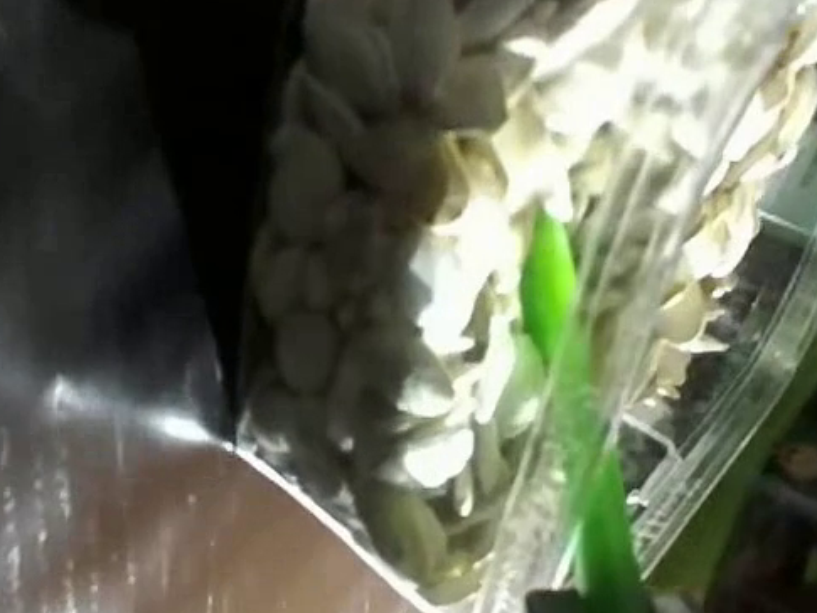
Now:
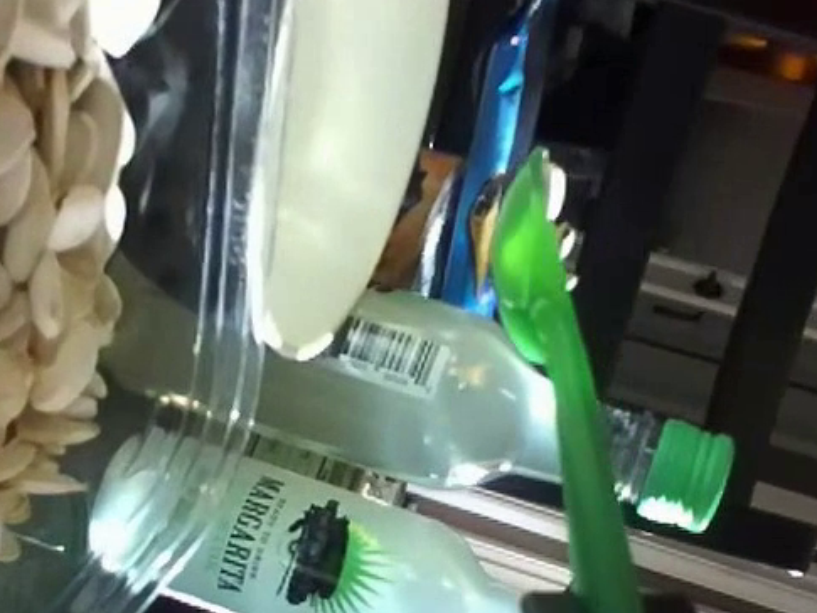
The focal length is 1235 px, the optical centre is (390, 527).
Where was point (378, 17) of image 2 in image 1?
out of view
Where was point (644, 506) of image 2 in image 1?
out of view
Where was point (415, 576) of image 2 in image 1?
out of view
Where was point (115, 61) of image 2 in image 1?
out of view
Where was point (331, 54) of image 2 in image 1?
out of view
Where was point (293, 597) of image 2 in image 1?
out of view
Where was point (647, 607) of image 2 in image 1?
on the gripper
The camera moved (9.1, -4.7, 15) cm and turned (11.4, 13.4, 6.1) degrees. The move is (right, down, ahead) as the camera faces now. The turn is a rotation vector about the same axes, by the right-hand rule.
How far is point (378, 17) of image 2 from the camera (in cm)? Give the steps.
In image 1: out of view, so can't triangulate
Estimated depth ≈ 26.6 cm
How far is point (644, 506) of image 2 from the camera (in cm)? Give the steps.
In image 1: out of view, so can't triangulate
Estimated depth ≈ 30.6 cm
